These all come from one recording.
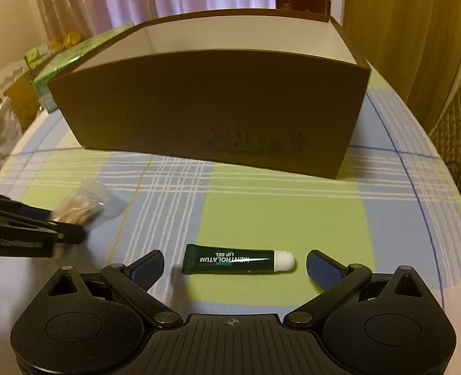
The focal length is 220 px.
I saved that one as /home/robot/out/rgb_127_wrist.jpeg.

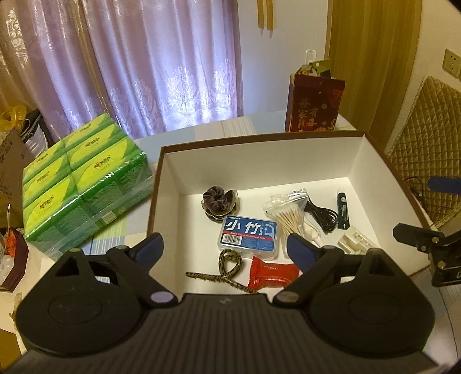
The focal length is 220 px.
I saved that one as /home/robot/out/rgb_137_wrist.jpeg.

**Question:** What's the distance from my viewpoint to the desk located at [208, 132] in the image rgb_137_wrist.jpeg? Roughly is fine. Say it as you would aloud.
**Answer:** Twenty inches

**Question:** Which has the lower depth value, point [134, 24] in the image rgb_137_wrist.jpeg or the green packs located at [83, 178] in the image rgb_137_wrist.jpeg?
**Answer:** The green packs located at [83, 178] in the image rgb_137_wrist.jpeg

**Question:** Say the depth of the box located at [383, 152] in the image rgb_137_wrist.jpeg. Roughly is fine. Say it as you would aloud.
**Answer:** Eleven inches

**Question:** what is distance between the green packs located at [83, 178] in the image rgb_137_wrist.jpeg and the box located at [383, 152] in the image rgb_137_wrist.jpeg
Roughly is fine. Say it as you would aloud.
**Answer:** Nineteen inches

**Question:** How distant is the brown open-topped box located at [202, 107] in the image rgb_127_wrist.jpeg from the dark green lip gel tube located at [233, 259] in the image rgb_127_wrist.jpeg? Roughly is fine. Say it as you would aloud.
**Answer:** Five inches

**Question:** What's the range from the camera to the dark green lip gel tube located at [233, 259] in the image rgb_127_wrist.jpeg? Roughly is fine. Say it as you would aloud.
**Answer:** Six inches

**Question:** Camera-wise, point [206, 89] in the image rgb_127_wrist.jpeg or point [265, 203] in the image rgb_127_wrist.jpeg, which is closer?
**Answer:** Point [206, 89] in the image rgb_127_wrist.jpeg

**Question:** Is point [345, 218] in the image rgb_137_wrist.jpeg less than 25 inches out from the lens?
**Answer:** Yes

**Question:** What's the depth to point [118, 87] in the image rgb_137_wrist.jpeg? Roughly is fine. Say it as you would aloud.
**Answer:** Forty-four inches

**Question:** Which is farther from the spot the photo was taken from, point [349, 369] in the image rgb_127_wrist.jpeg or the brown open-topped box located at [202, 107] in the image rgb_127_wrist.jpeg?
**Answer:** The brown open-topped box located at [202, 107] in the image rgb_127_wrist.jpeg

